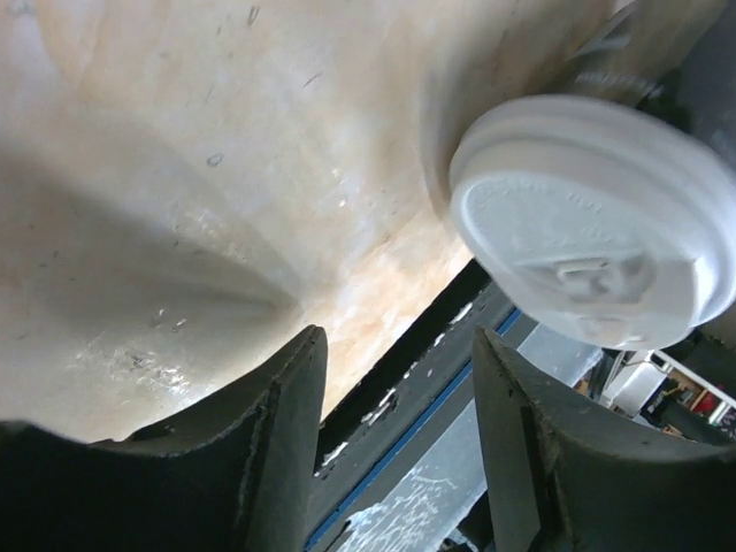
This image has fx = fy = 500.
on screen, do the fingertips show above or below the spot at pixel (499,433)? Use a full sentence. The fingertips appear above the spot at pixel (499,433) in the picture.
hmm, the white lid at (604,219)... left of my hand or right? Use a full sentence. To reach the white lid at (604,219), the hand has to go right.
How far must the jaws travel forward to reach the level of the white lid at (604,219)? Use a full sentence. The approach depth from the fingertips to the white lid at (604,219) is about 6 mm.
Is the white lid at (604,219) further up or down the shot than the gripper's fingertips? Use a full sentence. The white lid at (604,219) is further up in the shot.
